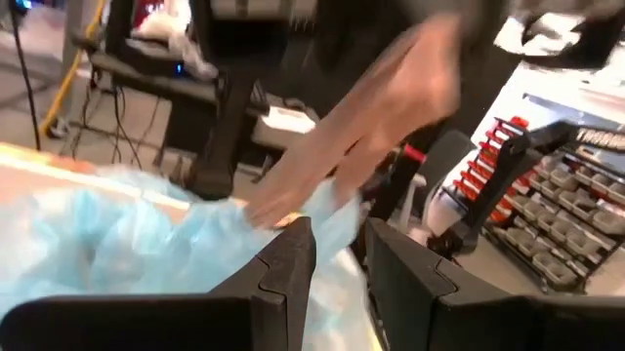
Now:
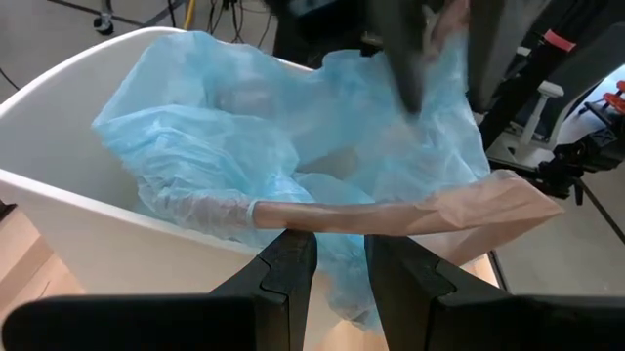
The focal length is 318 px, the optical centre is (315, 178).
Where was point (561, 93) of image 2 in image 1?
[424, 183]
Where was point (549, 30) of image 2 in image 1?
[406, 144]
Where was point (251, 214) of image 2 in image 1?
out of view
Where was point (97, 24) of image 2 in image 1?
out of view
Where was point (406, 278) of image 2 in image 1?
on the gripper
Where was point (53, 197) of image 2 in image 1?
out of view
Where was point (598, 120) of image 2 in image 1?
[453, 201]
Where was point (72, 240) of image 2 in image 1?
out of view
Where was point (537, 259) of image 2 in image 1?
hidden
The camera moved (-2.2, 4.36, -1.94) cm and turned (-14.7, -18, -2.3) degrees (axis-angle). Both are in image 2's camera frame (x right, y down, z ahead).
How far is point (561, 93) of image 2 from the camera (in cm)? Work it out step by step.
Match in image 1: (424, 183)
Lens distortion: small
With the camera's turn undone = (424, 183) rotated by (14.7, 18, 2.3) degrees = (562, 100)
Parallax in y = 100 - 93 = 7 px, too small to triangulate
Depth ≈ 173.2 cm
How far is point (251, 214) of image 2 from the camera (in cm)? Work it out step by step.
Match in image 1: out of view, so can't triangulate
Depth ≈ 10.7 cm
